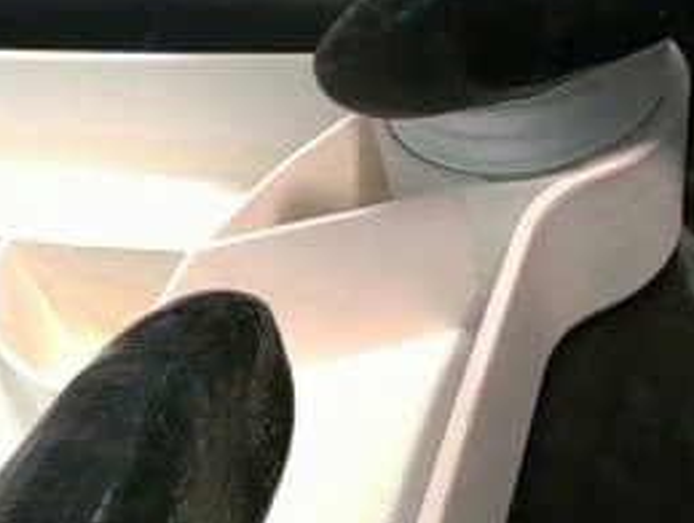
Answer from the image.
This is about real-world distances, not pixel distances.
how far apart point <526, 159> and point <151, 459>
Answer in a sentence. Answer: The distance is about 0.116 metres.
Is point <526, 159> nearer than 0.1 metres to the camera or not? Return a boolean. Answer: False
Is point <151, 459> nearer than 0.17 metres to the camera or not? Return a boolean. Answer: True
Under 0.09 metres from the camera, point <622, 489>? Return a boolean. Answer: False
